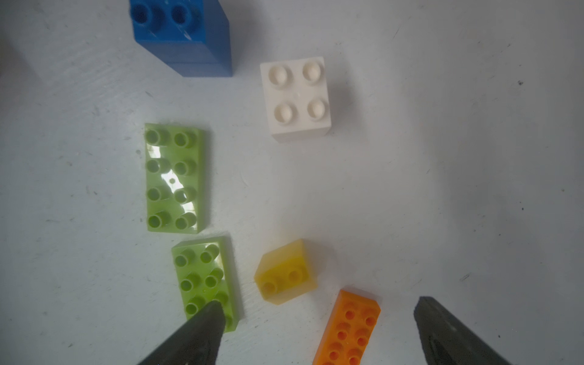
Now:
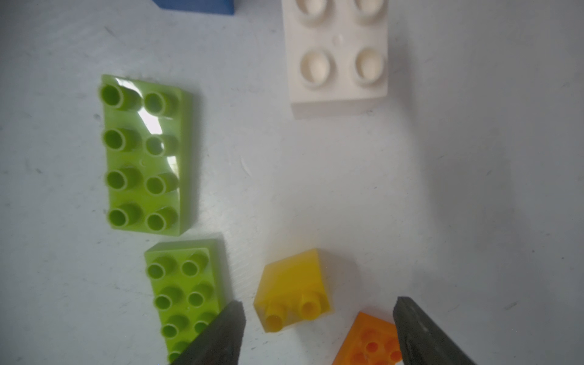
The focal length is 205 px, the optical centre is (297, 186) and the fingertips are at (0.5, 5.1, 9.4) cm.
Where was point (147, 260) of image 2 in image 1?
[173, 254]
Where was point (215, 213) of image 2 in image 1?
[223, 216]
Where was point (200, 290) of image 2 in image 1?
[214, 274]
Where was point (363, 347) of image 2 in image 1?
[343, 316]
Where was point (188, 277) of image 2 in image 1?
[205, 264]
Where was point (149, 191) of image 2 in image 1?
[176, 200]
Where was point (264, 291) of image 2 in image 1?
[262, 273]
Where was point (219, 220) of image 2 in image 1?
[226, 221]
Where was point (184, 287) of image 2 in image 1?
[201, 274]
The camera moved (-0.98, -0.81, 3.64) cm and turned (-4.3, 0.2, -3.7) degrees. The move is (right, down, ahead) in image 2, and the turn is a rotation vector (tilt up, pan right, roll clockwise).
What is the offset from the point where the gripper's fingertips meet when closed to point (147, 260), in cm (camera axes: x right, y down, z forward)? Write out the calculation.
In image 1: (173, 254)
Lens distortion: small
Corrected for the turn = (173, 254) rotated by (4.3, -0.2, 3.7) degrees = (171, 230)
Parallax in y = 230 - 260 = -30 px
Pixels from centre = 230 - 186 = 44 px
Depth = (focal length · move down - pixels from centre · move ahead) / parallax = (205 · (-0.81) - 44 · 3.64) / (-30) = (-166.05 - 160.16) / (-30) = -326.21 / (-30) = 10.9 cm
Right of the camera ≈ -8.0 cm
Down from the camera ≈ 3.7 cm
Offset = (right, down, depth) - fingertips = (-8.0, 3.7, 10.9) - (0.5, 5.1, 9.4) = (-8.5, -1.4, 1.5) cm
If I closed now, would that point be between the fingertips? no
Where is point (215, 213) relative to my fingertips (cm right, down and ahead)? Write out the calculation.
In image 1: (223, 216)
Lens distortion: small, but non-square pixels can throw off triangulation
Estimated depth ≈ 10.8 cm
Right of the camera = (x - centre x) · depth / focal length = (215 - 297) · 10.8 / 205 = -4.3 cm
Down from the camera = (y - centre y) · depth / focal length = (213 - 186) · 10.8 / 205 = 1.4 cm
Offset = (right, down, depth) - fingertips = (-4.3, 1.4, 10.8) - (0.5, 5.1, 9.4) = (-4.8, -3.7, 1.4) cm
If I closed now, would that point be between the fingertips? no
